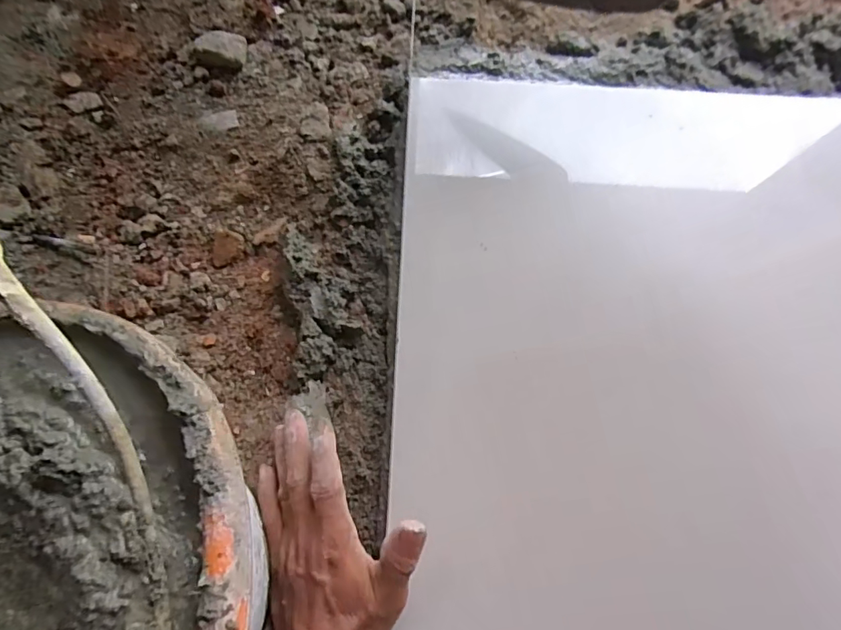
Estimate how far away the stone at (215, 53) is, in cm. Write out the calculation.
Opposite edges: (190, 50), (247, 50)
True size ≈ 5.5 cm
Size in pixels = 247 - 190 = 57 px
Focal length ≈ 510 px
Distance from the camera = focal length × true size / size in pixels = 510 × 5.5 / 57 = 49.2 cm
